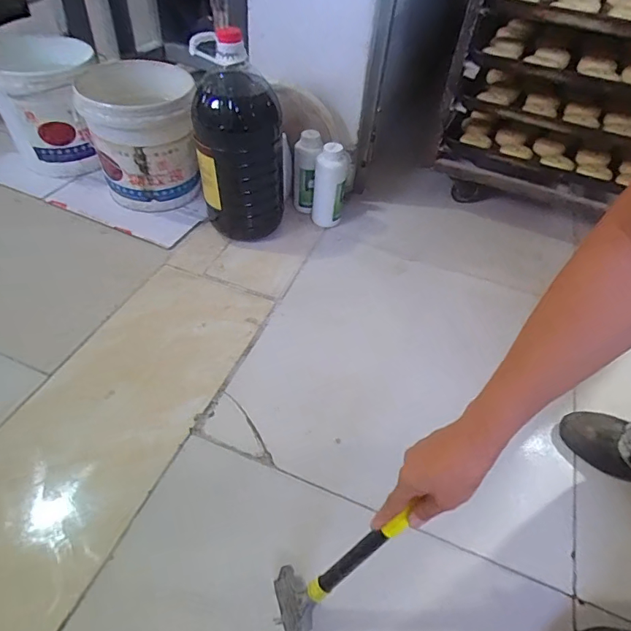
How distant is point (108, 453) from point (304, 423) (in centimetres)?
30.7

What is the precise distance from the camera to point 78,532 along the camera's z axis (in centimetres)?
59.8

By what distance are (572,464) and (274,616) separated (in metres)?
0.520

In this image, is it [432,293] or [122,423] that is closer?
[122,423]

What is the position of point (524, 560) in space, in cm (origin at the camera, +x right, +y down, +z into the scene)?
(29.4, 34.6, 62.4)

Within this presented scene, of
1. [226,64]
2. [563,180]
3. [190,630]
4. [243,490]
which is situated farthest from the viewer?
[563,180]

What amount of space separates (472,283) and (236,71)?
0.661 meters

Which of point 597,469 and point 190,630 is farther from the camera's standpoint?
point 597,469

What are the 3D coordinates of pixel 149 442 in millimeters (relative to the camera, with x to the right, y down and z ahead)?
(-263, 200, 699)

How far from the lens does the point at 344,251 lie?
41.35 inches

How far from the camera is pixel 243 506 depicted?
65.6 cm

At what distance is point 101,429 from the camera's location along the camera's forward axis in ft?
2.304

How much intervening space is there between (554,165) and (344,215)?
505 mm

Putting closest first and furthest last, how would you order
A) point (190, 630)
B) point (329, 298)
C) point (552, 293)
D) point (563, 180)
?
point (552, 293)
point (190, 630)
point (329, 298)
point (563, 180)

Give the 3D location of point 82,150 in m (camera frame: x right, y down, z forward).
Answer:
(-0.584, -0.415, 1.111)

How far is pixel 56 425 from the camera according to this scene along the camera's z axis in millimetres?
692

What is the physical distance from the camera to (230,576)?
597 mm

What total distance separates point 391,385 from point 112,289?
0.590 m

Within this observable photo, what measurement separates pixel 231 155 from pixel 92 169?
0.512m

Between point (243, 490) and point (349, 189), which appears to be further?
point (349, 189)

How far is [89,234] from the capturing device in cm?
102.2

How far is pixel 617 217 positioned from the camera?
12.13 inches

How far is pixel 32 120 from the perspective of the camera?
3.413ft
